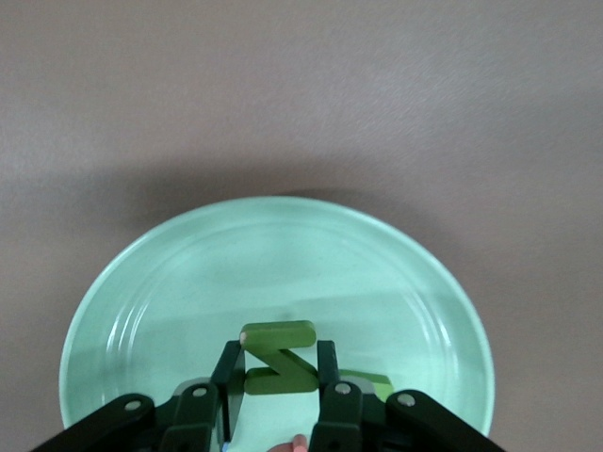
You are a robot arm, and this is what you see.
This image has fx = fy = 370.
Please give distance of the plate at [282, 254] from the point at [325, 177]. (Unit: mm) 42 millimetres
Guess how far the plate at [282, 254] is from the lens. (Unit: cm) 17 centimetres
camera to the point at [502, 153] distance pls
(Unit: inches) 7 inches
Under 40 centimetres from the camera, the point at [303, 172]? yes
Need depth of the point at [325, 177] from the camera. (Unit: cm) 17 centimetres
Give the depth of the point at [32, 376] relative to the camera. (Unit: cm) 19 centimetres
